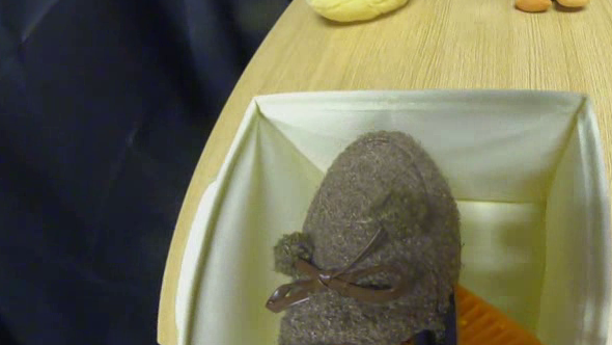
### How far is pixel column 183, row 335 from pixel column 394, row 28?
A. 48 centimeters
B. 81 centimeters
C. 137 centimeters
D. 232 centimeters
A

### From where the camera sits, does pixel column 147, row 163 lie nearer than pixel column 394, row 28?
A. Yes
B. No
B

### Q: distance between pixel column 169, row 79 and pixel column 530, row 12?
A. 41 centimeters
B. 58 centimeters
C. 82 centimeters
C

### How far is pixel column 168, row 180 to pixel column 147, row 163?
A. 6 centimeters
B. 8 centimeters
B

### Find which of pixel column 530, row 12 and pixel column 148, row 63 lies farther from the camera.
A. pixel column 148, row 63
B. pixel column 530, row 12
A

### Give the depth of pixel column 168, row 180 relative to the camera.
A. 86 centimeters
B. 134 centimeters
A

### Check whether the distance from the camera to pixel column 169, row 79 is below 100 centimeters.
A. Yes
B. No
A

